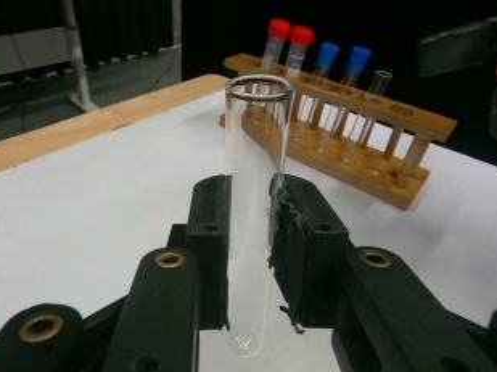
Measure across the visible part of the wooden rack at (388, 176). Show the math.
Physical size ≈ 8.7 cm
Edges: (346, 182), (373, 98)
Size in the image = √((373 - 346)² + (182 - 98)²) = 88 px
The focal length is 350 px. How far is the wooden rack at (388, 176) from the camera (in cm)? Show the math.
Distance = focal length × physical size / size in the image = 350 × 8.7 / 88 = 34.6 cm
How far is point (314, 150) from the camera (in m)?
0.391
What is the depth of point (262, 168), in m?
0.075
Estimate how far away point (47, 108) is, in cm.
178.6
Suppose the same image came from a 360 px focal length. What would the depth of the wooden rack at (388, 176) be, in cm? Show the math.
Distance = focal length × physical size / size in the image = 360 × 8.7 / 88 = 35.6 cm
